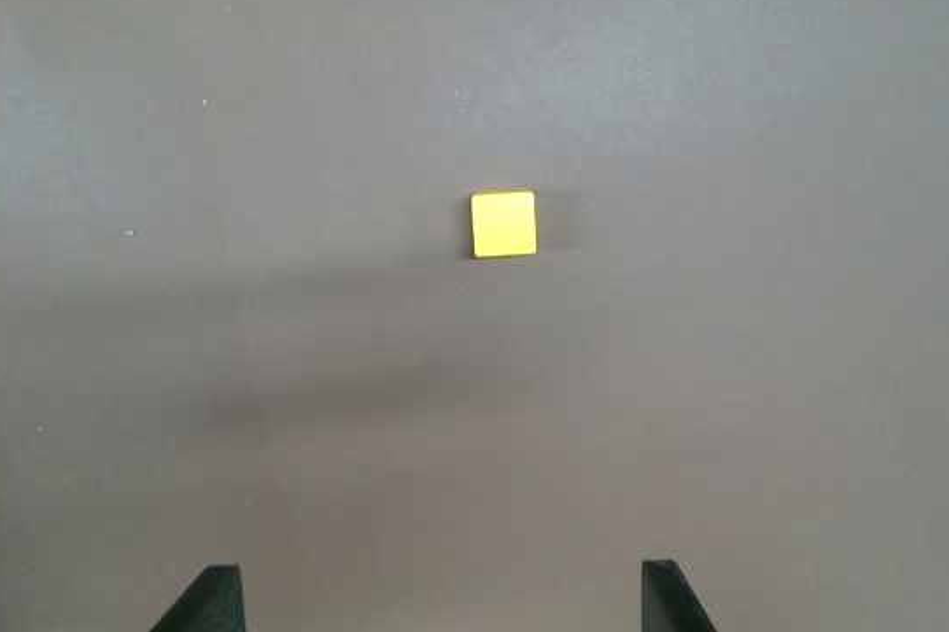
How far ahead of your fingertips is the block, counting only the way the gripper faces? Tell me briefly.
About 41.5 centimetres, forward only.

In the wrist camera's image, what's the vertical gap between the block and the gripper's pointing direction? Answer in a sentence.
Nudge it 10.1 centimetres up.

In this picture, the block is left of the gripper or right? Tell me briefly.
Going by the photo, right.

